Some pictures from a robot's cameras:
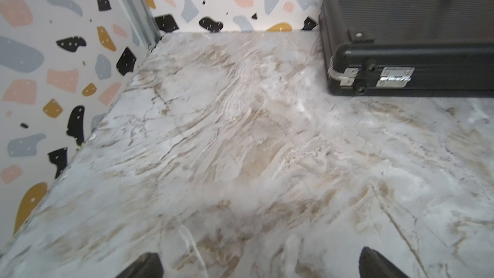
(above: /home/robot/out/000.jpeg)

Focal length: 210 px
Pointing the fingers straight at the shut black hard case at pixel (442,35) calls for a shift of 20 cm to the right and 8 cm up.
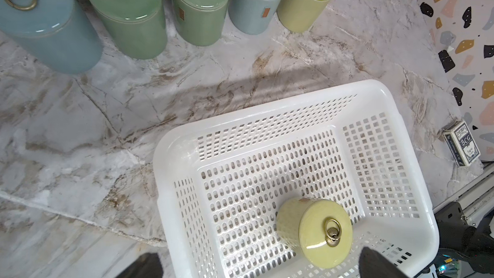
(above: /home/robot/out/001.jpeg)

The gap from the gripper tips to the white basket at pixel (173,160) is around 16 cm.
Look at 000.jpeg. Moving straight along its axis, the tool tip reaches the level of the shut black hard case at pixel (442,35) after 19 cm.
